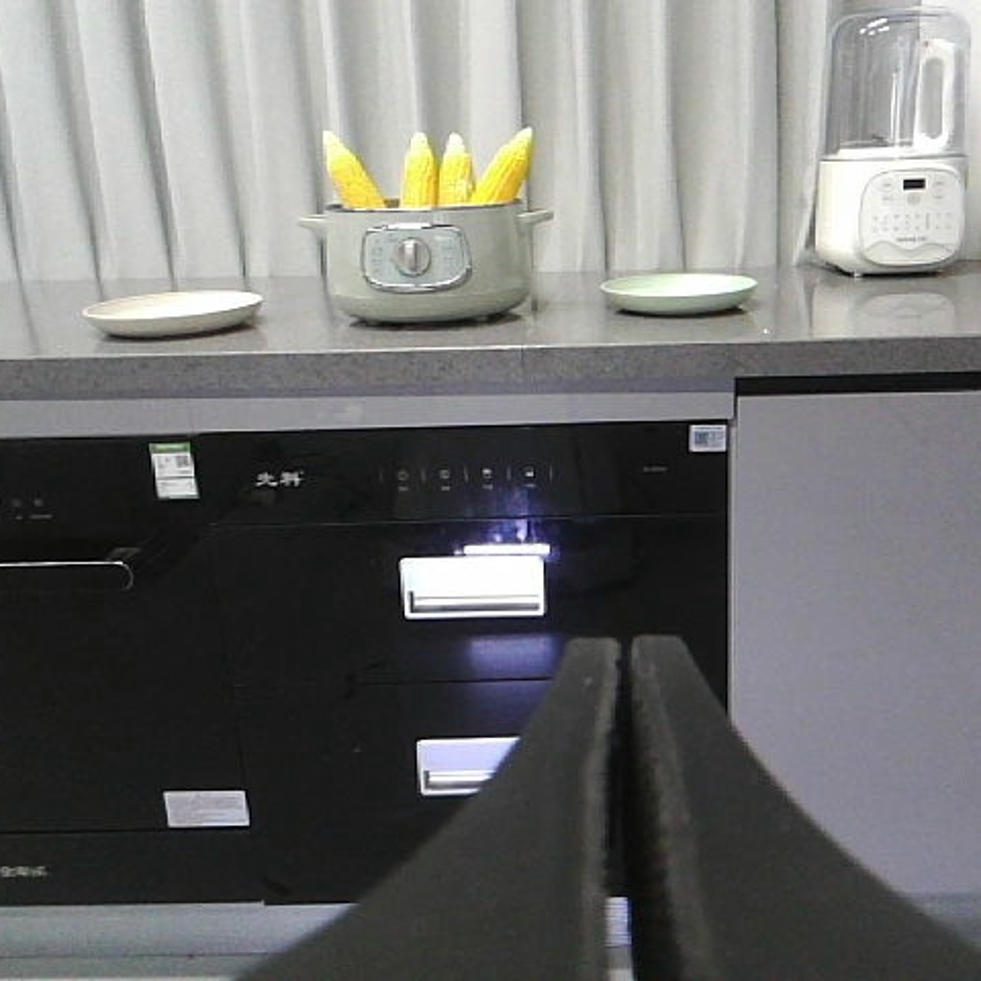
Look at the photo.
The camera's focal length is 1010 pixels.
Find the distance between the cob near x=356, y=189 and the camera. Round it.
55 in
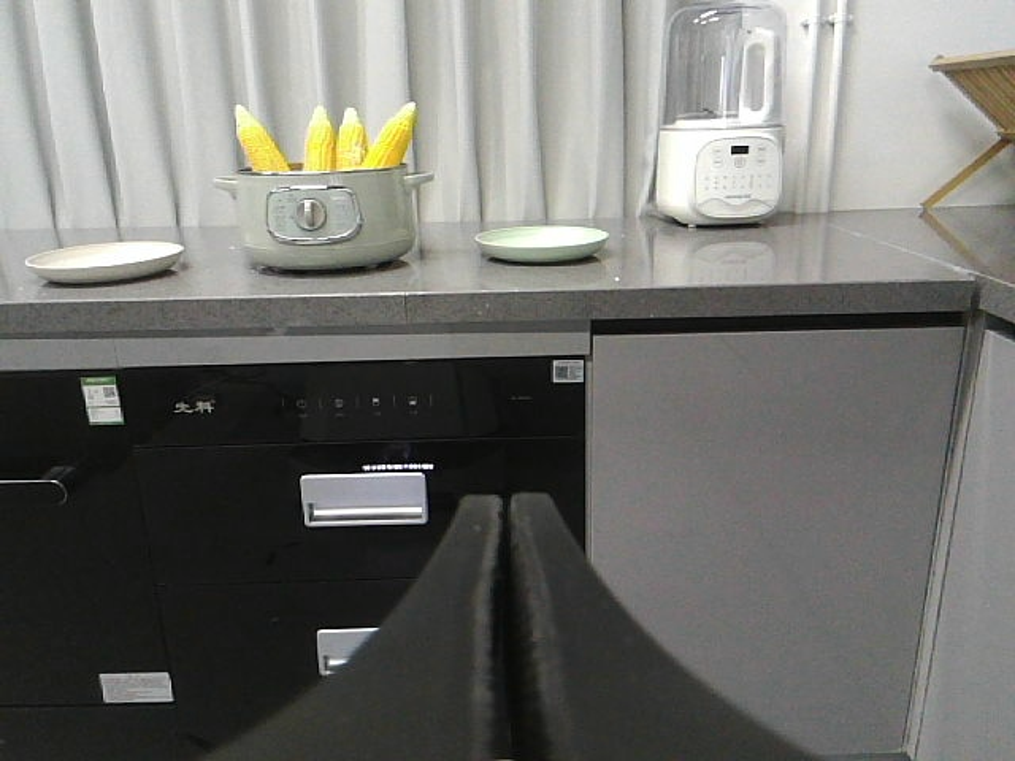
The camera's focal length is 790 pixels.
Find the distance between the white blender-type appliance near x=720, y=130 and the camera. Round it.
52 in
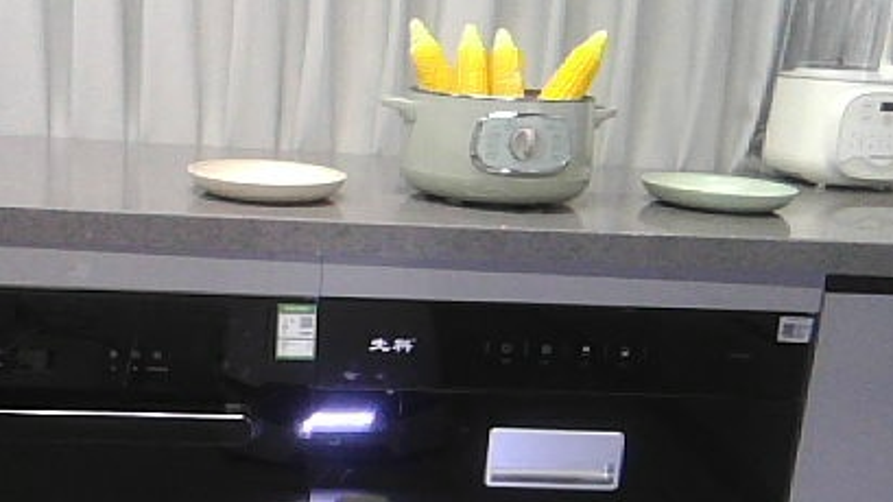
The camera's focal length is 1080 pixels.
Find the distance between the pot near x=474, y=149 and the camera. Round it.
50 in
